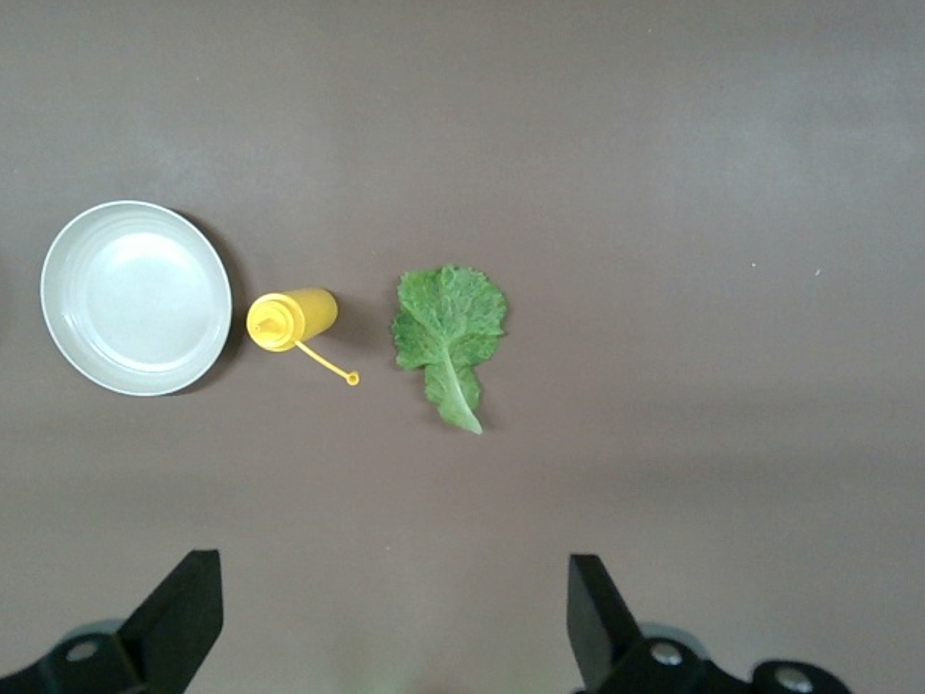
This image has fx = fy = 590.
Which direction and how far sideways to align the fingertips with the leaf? right: 0.9 in
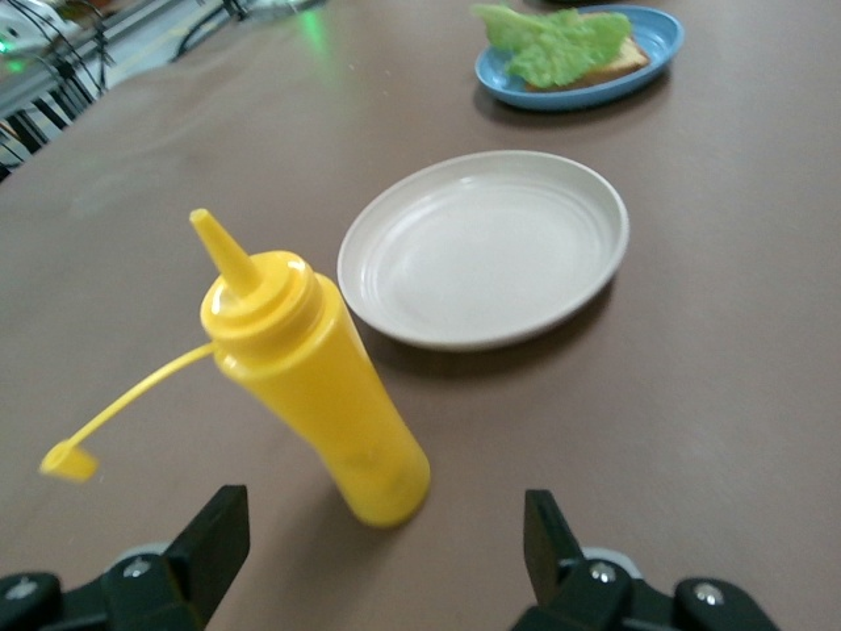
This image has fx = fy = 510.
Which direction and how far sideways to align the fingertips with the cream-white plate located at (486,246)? right: 2.3 in
